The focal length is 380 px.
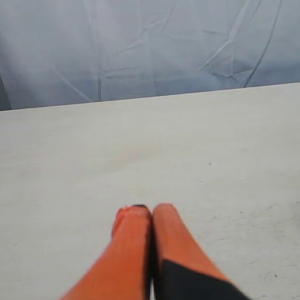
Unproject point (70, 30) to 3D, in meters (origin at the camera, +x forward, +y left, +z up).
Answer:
(0.687, 0.144, 0.216)

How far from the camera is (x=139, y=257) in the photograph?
86 mm

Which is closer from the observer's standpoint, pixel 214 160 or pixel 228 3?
pixel 214 160

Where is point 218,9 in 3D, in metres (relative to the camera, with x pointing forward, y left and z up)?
(0.666, -0.120, 0.246)

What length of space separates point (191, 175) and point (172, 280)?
0.391 metres

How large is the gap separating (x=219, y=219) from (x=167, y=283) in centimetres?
33.1

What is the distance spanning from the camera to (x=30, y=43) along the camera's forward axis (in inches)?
27.61

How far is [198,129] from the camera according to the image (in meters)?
0.561

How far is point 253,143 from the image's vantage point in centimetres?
51.6

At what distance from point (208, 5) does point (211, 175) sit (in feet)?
1.135

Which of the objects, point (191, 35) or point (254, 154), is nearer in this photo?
point (254, 154)

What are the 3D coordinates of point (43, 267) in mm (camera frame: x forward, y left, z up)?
(367, 100, -110)

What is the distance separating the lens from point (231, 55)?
0.709 m

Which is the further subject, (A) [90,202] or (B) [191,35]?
(B) [191,35]

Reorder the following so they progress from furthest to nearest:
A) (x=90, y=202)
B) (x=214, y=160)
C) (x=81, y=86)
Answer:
(x=81, y=86) → (x=214, y=160) → (x=90, y=202)

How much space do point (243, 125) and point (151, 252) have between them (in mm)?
483

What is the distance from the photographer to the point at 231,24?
67.9cm

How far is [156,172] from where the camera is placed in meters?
0.479

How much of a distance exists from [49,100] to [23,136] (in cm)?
18.1

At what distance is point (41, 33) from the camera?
2.269 ft

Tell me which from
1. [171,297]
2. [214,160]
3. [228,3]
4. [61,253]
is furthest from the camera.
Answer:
[228,3]

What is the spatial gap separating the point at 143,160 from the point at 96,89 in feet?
0.953

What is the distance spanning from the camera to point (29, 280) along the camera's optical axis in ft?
1.170
